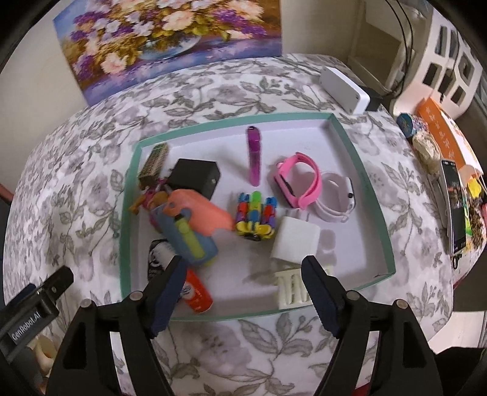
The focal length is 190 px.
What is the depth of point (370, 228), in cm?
18.1
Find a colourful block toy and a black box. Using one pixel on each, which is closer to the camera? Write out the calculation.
Colourful block toy: pixel (256, 215), depth ≈ 16.2 cm
Black box: pixel (195, 178), depth ≈ 19.2 cm
Comparison: 16.2 < 19.2
Closer: colourful block toy
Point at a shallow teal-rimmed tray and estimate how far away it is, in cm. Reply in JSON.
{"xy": [350, 249], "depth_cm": 18.0}
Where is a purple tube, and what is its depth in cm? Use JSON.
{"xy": [254, 155], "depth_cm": 16.3}
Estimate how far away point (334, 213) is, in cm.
17.6
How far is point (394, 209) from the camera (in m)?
0.193
